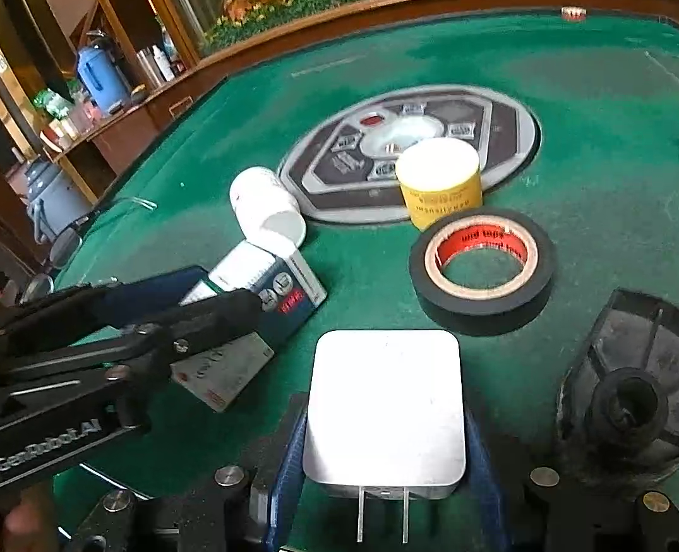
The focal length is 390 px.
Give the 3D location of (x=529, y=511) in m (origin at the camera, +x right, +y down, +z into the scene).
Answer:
(0.037, 0.046, 0.059)

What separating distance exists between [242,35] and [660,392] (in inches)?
61.00

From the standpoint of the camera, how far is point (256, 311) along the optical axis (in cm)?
13.9

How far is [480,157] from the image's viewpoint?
8.59 inches

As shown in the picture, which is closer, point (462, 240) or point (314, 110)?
point (462, 240)

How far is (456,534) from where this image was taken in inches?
3.76

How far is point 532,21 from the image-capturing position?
1.374ft

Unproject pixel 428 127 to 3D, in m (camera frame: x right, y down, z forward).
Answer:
(0.062, -0.109, 0.264)

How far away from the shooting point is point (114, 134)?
56.26 inches

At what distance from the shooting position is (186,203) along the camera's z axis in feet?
1.040

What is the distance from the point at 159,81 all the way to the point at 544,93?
1572mm

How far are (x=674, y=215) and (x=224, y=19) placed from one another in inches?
60.77

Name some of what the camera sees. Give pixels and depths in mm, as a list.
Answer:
- central hub (642, 391): 79 mm

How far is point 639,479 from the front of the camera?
0.238 feet

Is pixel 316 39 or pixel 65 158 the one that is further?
pixel 65 158

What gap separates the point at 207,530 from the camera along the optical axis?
0.058 m

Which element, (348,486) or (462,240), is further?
(462,240)

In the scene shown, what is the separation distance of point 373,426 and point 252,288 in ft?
0.244
